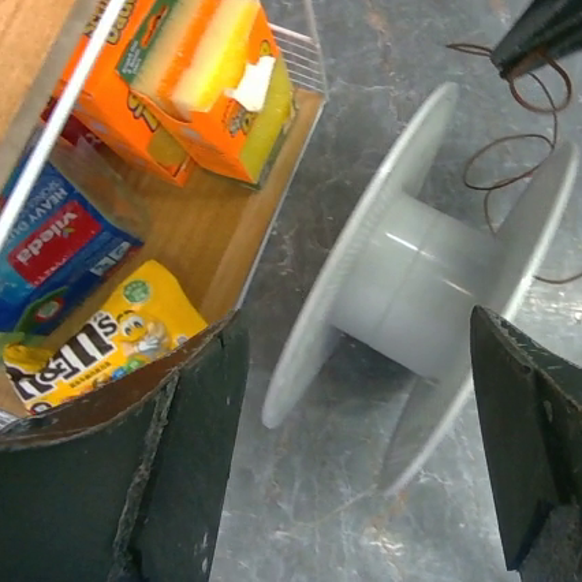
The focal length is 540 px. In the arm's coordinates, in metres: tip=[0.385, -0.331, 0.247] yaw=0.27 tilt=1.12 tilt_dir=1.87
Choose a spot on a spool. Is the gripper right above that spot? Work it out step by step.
Spool: at (405, 275)
Spot straight below the gripper: (377, 364)
Error right in the image ≈ 0.016 m
Error up in the image ≈ 0.034 m
Image right, in the arm's axes = (cos(yaw), sin(yaw)) = (cos(0.27), sin(0.27)) = (0.964, 0.267)
Image up, in the arm's axes = (-sin(yaw), cos(yaw)) = (-0.267, 0.964)
Move = error right × image right + error up × image up = 0.016 × (0.964, 0.267) + 0.034 × (-0.267, 0.964) = (0.006, 0.037) m
Goal = tip + move = (0.385, -0.331) + (0.006, 0.037) = (0.391, -0.294) m
Distance to move = √(0.006² + 0.037²) = 0.037 m
Lined up (within 0.02 m)? 0.037 ≥ 0.02, so no
